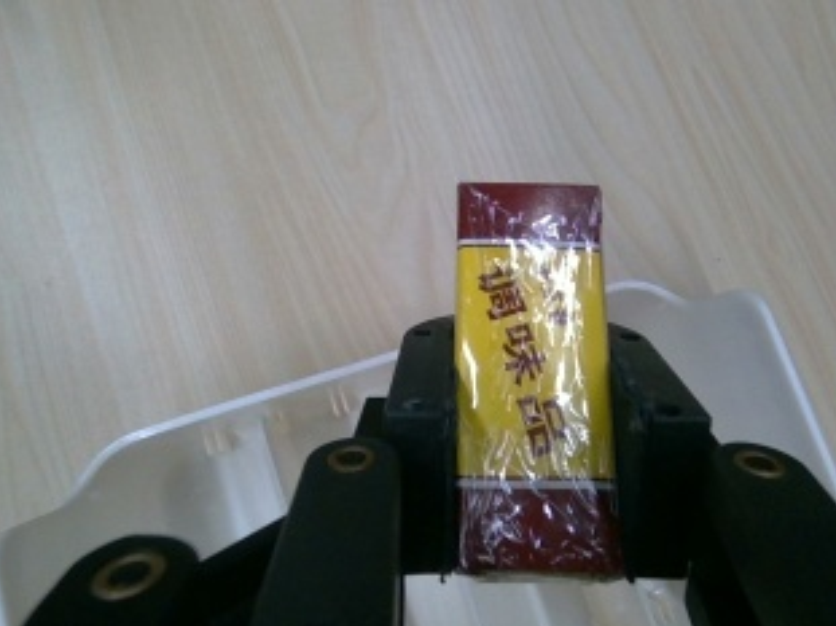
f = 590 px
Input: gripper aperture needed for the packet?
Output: 21mm.
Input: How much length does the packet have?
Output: 58mm.
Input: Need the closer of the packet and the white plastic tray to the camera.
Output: The packet.
